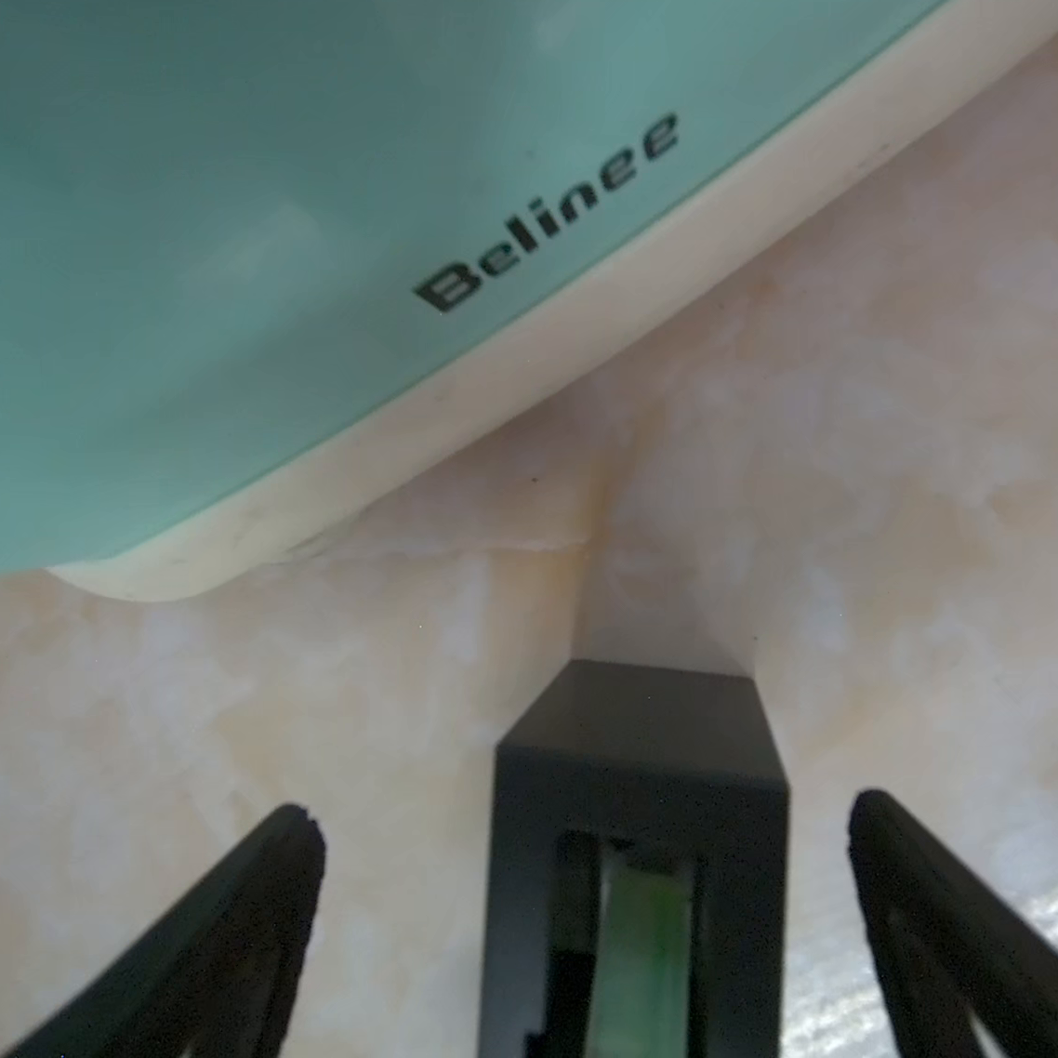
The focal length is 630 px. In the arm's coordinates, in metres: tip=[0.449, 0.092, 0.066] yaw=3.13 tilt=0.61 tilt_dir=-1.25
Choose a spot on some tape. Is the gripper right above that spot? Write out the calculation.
Tape: at (640, 772)
Where the gripper would land: (586, 836)
Gap right in the image ≈ 0.009 m
Gap up in the image ≈ 0.010 m
Image right, in the arm's axes = (cos(yaw), sin(yaw)) = (cos(3.13), sin(3.13)) = (-1.000, 0.012)
Image up, in the arm's axes = (-sin(yaw), cos(yaw)) = (-0.012, -1.000)
Move = gap right × image right + gap up × image up = 0.009 × (-1.000, 0.012) + 0.010 × (-0.012, -1.000) = (-0.009, -0.010) m
Goal = tip + move = (0.449, 0.092) + (-0.009, -0.010) = (0.440, 0.082) m
Length of the move = √((-0.009)² + (-0.010)²) = 0.013 m
Lined up (within 0.02 m)? 0.013 < 0.02, so yes
